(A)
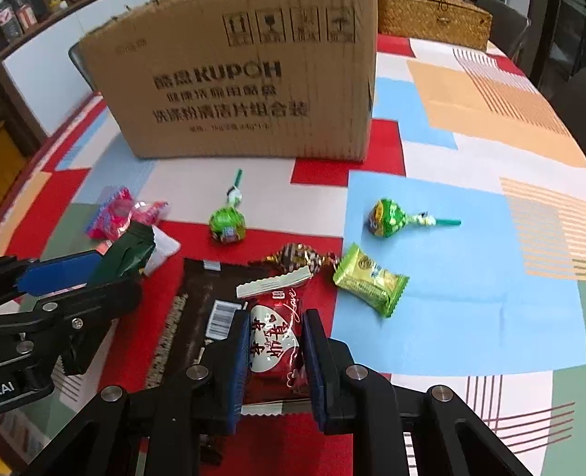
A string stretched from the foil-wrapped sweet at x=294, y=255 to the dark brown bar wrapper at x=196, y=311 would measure 6.8 centimetres.
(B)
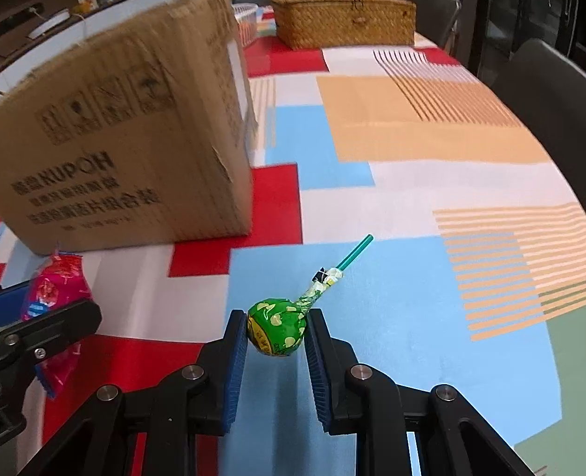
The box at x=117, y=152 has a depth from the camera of 12.6 centimetres.
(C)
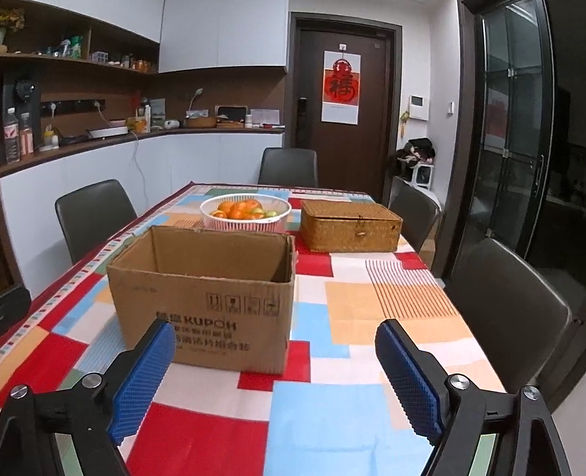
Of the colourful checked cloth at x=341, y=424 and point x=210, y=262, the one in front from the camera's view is the colourful checked cloth at x=341, y=424.
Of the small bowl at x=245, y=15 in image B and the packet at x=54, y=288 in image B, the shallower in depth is the packet.
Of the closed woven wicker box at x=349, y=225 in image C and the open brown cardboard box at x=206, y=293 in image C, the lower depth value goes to the open brown cardboard box.
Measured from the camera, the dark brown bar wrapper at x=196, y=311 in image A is 16.2 centimetres away.
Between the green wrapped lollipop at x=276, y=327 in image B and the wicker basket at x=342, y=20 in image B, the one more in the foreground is the green wrapped lollipop.
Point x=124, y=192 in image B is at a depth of 15.1 centimetres.
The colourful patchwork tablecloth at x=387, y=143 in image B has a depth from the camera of 24.9 centimetres.
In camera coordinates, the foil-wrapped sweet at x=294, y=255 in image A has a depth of 17.6 centimetres.
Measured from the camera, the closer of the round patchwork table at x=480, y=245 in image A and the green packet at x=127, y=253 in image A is the green packet.
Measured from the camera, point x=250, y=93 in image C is 215.4 centimetres away.
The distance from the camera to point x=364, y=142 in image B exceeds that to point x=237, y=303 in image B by 8.0 centimetres.
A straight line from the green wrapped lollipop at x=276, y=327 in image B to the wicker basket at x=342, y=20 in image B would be 50.2 centimetres long.
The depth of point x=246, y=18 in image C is 165.3 centimetres.
